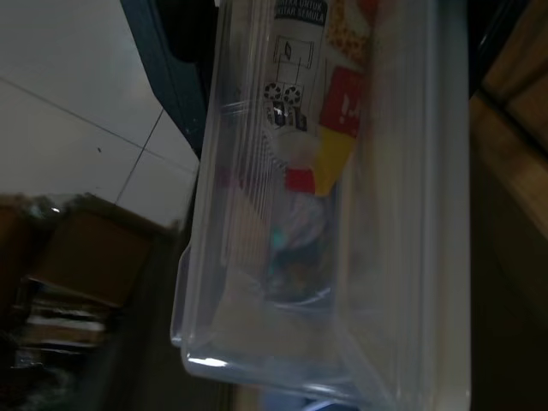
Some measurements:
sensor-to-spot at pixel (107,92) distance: 33.6in.
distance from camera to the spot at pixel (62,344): 37.7in.
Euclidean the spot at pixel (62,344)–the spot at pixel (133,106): 27.5in.
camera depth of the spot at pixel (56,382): 39.4in.
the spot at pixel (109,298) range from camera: 37.6in.
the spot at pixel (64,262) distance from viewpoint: 36.5in.
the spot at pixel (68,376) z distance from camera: 38.9in.
